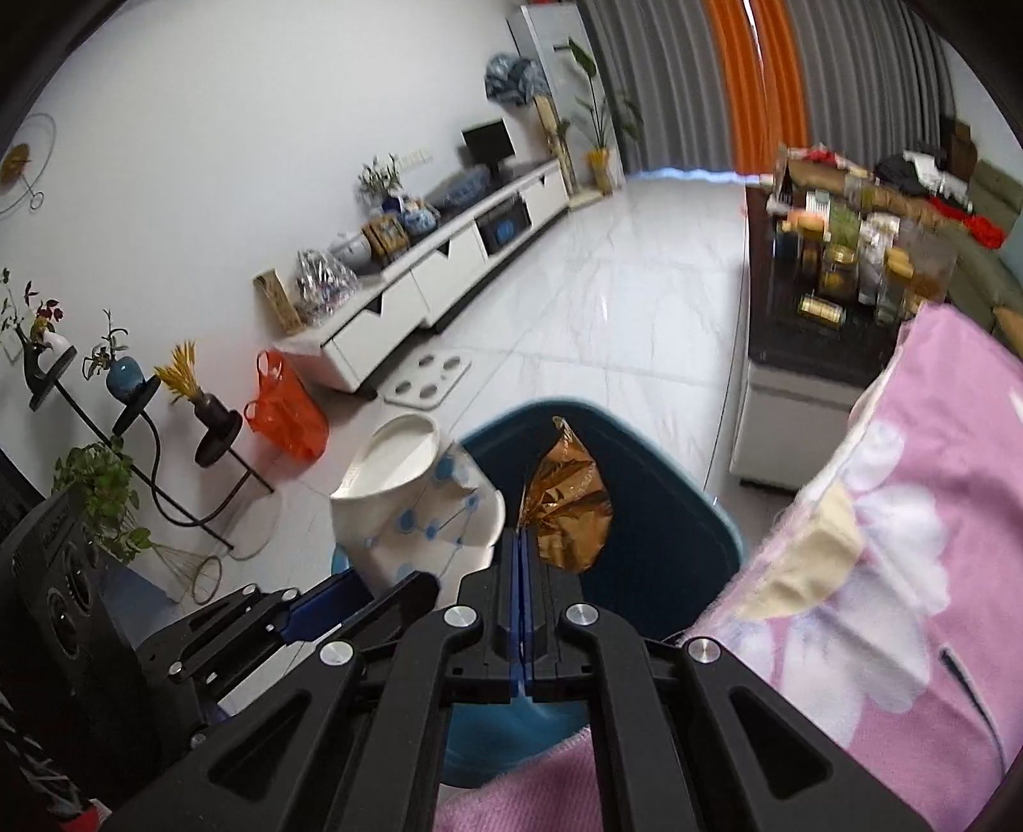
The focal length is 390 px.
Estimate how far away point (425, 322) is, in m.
1.57
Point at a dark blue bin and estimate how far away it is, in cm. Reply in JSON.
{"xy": [672, 550], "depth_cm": 20.9}
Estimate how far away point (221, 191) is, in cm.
92.4
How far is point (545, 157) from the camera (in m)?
2.39
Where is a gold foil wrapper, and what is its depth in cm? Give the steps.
Position in the image: (566, 501)
Endpoints: (531, 480), (612, 513)
Span in the image = √((612 − 531)² + (513 − 480)²) = 87 px
True span ≈ 3.5 cm
Depth = focal length × true span ÷ span in the image = 390 × 3.5 ÷ 87 = 15.7 cm
